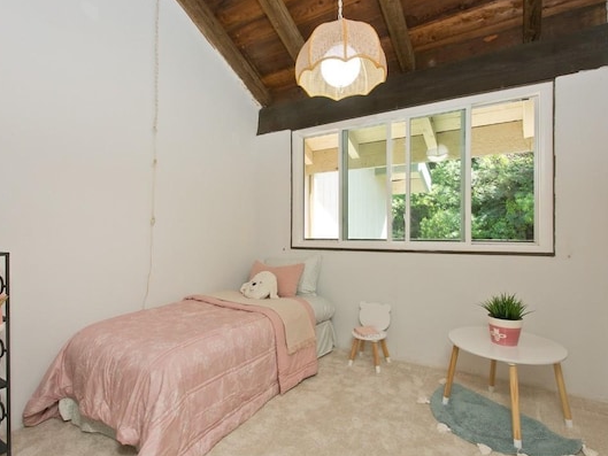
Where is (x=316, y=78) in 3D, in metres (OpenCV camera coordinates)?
(0.07, -0.91, 2.06)

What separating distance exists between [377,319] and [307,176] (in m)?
1.66

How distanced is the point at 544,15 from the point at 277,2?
1.96 meters

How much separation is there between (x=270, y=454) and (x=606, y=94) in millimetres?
3048

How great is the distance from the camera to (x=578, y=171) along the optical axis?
2362 mm

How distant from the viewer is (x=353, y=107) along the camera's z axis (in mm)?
3250

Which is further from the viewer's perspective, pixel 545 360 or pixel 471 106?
pixel 471 106

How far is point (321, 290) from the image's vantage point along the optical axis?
3.40m

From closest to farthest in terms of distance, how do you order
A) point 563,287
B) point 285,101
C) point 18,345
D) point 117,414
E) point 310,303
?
point 117,414 < point 18,345 < point 563,287 < point 310,303 < point 285,101

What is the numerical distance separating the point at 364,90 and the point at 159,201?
1.83 metres

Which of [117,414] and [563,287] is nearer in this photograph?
[117,414]

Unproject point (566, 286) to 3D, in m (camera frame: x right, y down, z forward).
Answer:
(1.83, 0.41, 2.39)

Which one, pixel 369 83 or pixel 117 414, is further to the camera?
pixel 369 83

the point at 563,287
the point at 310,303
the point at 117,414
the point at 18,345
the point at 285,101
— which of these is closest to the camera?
the point at 117,414

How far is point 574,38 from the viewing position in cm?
239

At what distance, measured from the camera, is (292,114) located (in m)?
3.59

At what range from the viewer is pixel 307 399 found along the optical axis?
2243mm

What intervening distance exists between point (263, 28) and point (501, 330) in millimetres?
3058

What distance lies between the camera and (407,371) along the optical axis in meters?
2.71

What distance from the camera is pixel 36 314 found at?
6.59 ft

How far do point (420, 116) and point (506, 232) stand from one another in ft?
3.98

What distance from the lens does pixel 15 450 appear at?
168cm

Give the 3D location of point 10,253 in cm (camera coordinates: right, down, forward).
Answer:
(-169, 15, 189)
